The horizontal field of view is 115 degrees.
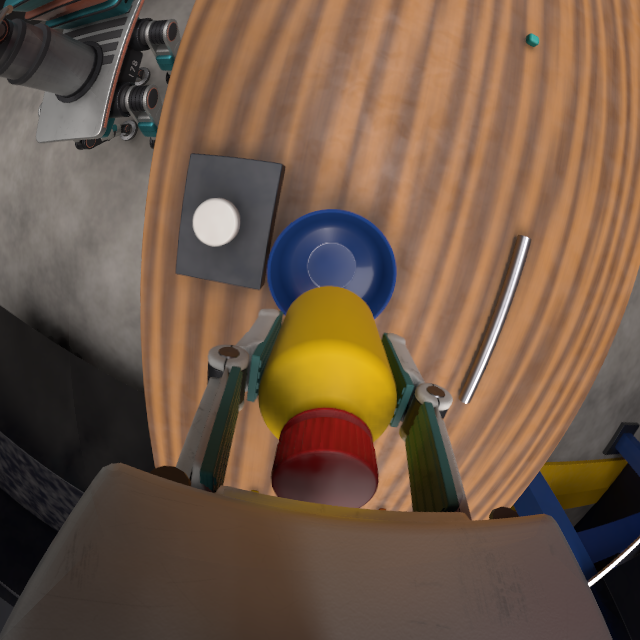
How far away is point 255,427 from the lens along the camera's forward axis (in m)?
0.515

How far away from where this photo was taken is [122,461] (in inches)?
34.03

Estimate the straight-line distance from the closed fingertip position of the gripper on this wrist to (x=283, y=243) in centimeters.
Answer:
22.8

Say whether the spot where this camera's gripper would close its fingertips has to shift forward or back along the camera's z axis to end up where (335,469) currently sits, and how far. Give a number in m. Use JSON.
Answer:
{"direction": "back", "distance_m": 0.085}

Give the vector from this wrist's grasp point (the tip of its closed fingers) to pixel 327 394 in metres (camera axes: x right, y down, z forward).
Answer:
(-0.003, 0.008, -0.060)

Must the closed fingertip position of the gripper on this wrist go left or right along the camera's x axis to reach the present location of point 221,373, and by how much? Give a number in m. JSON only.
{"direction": "left", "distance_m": 0.043}

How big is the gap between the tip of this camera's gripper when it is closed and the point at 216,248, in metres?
0.271

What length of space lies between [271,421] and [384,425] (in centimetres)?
4.7

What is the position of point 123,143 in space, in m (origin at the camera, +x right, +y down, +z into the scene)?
(-0.877, -0.788, 1.086)

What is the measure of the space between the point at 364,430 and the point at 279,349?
5.0 cm

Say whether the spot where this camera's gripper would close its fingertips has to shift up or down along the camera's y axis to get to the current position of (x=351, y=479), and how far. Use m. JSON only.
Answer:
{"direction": "down", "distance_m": 0.030}

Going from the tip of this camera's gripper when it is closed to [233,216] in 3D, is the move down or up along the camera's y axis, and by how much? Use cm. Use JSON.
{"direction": "up", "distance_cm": 13.3}

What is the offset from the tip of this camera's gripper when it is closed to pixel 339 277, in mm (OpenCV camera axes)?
(20, -74, 241)

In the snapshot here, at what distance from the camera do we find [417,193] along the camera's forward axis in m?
0.376

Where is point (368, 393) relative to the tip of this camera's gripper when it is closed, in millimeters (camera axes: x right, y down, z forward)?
(13, 9, -55)

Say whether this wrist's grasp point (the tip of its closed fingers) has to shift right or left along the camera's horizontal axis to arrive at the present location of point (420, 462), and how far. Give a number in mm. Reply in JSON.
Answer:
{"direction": "right", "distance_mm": 31}

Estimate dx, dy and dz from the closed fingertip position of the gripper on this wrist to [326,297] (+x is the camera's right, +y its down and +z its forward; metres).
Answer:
(-0.002, -0.031, 0.004)

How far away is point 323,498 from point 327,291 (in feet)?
0.394

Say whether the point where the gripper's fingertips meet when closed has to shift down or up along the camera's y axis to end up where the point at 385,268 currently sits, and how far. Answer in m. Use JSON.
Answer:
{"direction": "up", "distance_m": 0.081}

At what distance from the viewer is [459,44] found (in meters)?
0.292
